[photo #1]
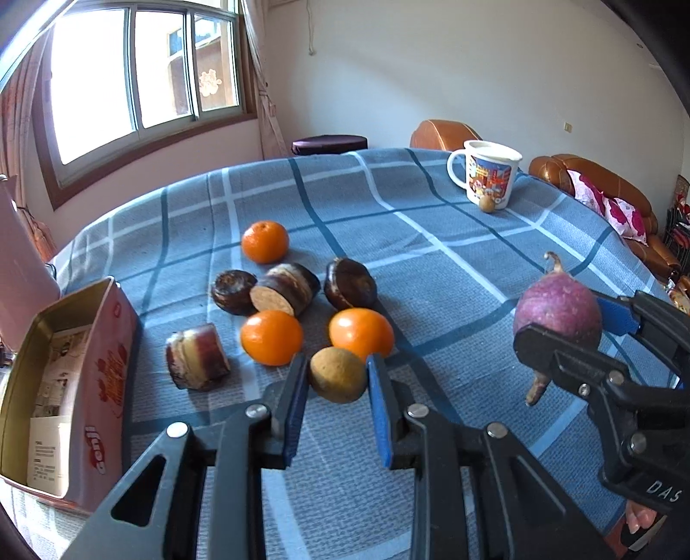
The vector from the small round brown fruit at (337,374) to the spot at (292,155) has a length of 2540 mm.
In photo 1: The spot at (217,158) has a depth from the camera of 1523 mm.
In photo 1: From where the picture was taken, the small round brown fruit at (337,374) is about 105 mm away.
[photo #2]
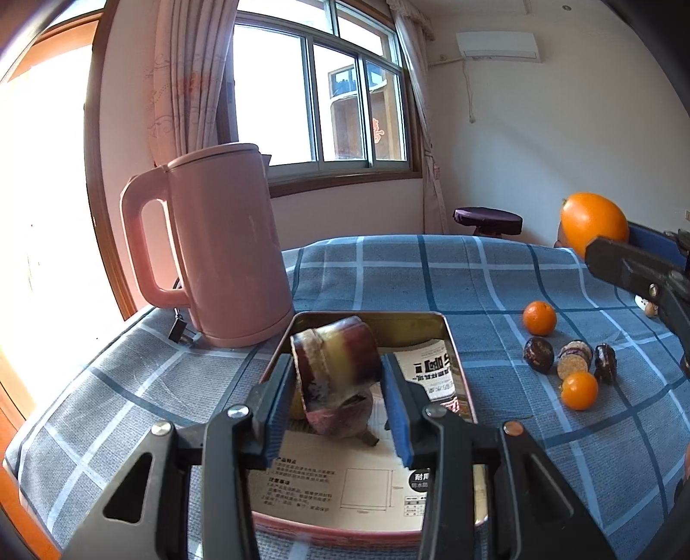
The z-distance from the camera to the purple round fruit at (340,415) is 158 mm.
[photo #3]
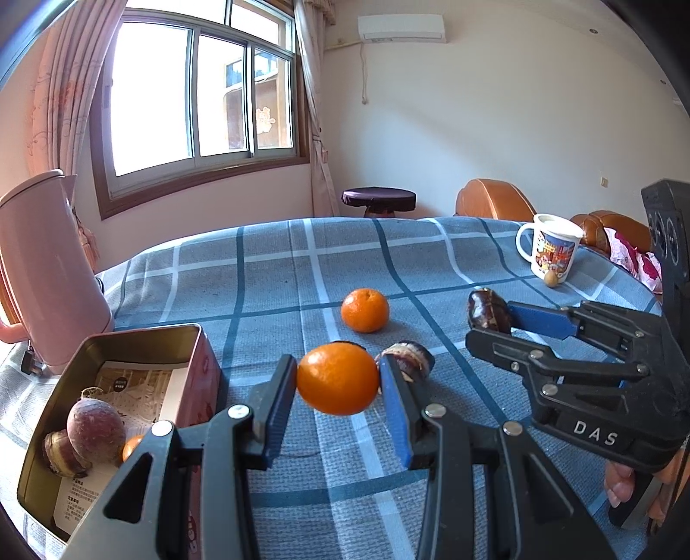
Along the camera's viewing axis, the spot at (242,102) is 1366 mm out.
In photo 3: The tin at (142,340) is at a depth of 194 mm.
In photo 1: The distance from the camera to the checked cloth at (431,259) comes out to 252 mm.
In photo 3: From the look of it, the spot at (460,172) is 2061 mm from the camera.
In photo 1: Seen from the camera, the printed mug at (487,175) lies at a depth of 322 mm.
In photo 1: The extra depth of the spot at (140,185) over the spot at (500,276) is 737 mm.
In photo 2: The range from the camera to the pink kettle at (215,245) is 258 mm.
